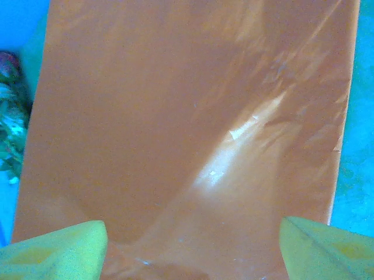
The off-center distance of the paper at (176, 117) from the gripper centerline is 0.017 m left.
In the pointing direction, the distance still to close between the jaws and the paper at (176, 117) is 0.187 m.
